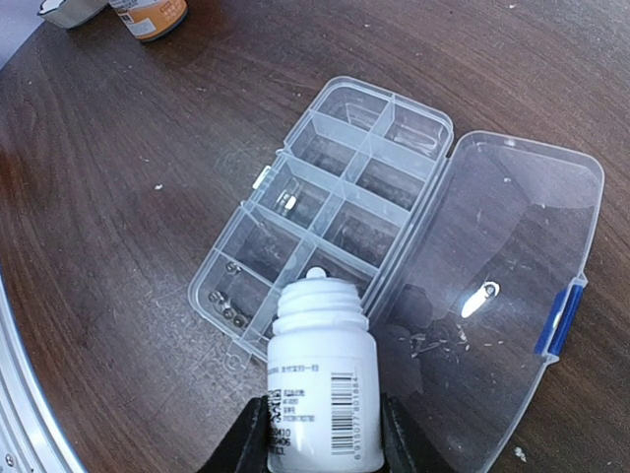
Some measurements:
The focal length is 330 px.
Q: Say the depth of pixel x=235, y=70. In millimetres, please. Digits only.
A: 189
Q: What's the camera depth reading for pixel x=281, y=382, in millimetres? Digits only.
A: 80
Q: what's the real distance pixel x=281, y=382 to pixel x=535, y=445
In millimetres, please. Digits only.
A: 117
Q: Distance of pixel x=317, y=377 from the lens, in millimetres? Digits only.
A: 77
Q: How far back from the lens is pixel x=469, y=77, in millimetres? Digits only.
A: 161
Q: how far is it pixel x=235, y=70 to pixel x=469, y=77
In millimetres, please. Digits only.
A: 141
